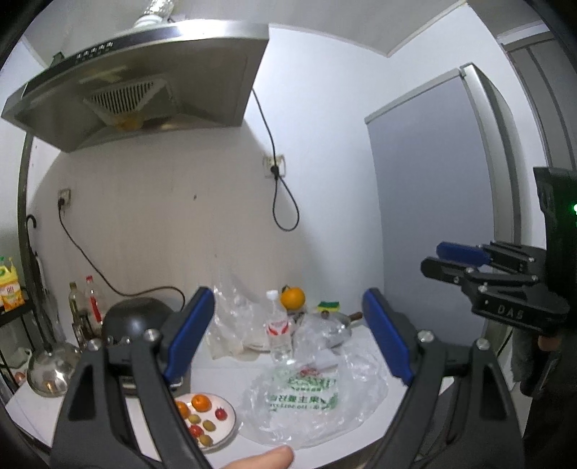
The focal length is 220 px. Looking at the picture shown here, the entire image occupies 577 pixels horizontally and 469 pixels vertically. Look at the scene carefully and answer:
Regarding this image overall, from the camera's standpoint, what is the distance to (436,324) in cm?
56.8

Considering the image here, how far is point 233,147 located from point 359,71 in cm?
93.7

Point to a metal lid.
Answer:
(51, 368)

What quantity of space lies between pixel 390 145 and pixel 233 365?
35.16 inches

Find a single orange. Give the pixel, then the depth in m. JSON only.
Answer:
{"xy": [293, 296], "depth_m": 0.807}

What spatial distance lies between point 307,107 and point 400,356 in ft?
3.543

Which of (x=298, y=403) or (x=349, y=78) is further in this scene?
(x=349, y=78)

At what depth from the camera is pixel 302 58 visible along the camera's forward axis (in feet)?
3.025

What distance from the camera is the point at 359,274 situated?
1024 mm

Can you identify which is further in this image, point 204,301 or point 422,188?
point 422,188

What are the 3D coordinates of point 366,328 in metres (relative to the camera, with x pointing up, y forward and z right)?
(-0.342, 0.700, 0.285)

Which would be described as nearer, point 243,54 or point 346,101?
point 243,54

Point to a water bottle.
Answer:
[277, 330]

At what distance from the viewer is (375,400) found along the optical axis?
1.146 ft

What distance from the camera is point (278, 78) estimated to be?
34.97 inches

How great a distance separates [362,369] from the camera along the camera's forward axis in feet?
1.438

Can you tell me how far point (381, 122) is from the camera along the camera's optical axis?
2.295 ft

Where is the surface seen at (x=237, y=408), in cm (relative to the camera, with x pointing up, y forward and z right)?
(-39.2, 37.0, -11.0)

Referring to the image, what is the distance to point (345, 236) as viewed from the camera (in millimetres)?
997

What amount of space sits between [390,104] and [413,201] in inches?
14.03

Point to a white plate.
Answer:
[230,424]
